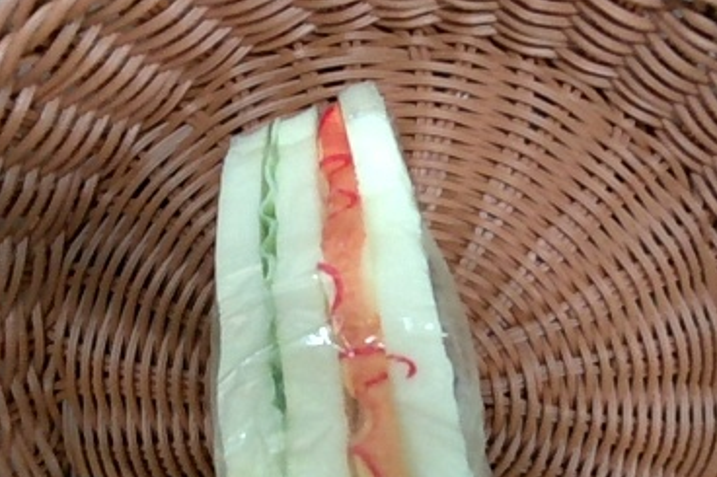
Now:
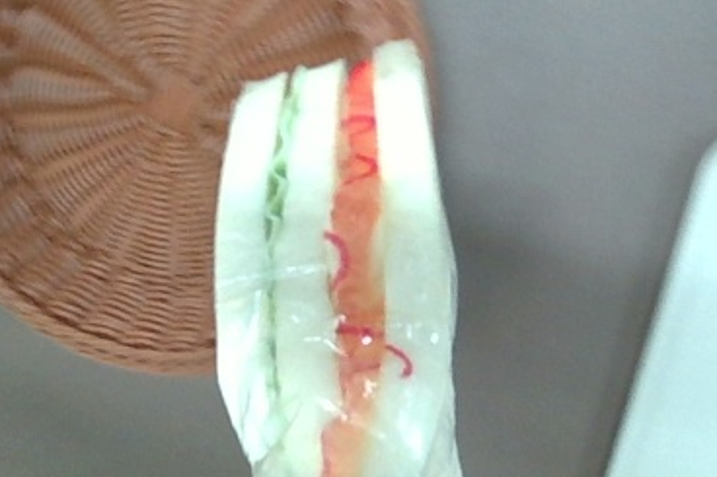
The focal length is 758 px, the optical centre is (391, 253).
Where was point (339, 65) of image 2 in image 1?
moved
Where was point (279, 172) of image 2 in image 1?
moved
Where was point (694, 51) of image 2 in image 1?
out of view
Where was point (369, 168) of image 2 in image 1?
moved
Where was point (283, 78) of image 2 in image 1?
moved
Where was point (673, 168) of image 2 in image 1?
out of view
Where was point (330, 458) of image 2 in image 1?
moved
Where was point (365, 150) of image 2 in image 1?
moved
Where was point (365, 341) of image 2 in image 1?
moved
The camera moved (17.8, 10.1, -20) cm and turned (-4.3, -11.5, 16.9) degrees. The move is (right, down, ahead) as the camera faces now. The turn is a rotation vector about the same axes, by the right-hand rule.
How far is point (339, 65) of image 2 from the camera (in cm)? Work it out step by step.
Same point in image 1: it moved, so can't triangulate
Depth by eye ≈ 19.6 cm
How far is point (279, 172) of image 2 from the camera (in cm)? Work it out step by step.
Same point in image 1: it moved, so can't triangulate
Depth by eye ≈ 17.8 cm
